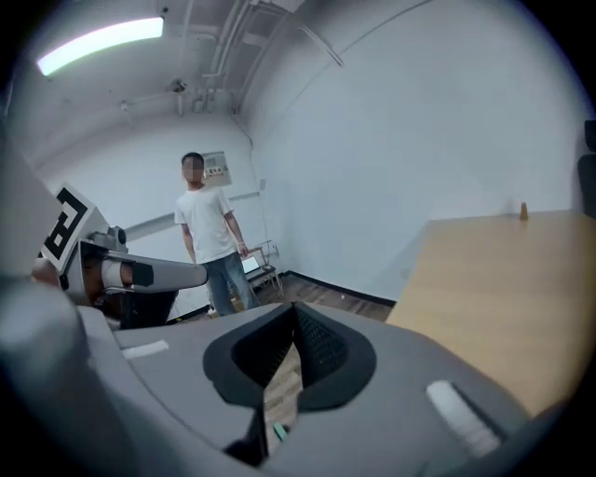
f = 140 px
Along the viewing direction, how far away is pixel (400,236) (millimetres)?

Maybe 906 millimetres.

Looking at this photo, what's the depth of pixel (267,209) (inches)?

90.3 inches or so.

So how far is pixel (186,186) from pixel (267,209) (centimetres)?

The distance is about 127.5 centimetres.

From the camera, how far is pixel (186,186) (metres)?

It's roughly 1.639 metres from the lens.

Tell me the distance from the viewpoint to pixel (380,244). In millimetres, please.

The depth is 1058 millimetres.

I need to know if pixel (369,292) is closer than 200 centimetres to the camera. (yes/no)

Yes.

